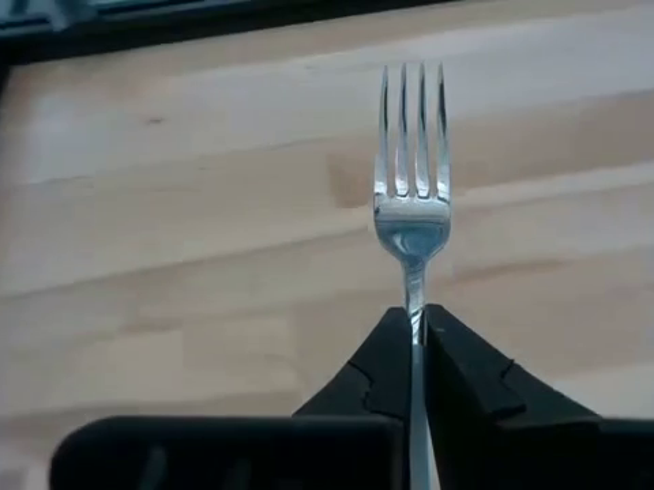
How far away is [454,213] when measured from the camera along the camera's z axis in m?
0.21

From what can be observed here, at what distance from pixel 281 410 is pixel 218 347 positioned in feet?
0.13

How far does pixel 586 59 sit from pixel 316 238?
190 mm

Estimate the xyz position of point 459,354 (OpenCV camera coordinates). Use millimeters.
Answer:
(23, 19, 74)

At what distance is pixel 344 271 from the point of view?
0.663 feet

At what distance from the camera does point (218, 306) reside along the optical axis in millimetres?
202

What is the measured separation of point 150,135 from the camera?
0.841 feet

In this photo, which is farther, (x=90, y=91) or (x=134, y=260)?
(x=90, y=91)

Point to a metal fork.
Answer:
[412, 232]

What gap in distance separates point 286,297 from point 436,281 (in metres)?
0.07

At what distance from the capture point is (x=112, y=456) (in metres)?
0.04

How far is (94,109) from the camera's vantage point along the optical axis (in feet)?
0.89

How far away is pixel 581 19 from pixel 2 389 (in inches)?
14.24

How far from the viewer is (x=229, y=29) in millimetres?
287

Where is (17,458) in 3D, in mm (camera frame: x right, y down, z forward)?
(-122, 85, 182)

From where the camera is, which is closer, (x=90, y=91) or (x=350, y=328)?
(x=350, y=328)

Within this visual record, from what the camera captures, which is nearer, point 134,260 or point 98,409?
point 98,409

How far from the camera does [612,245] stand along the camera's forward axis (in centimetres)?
19.1
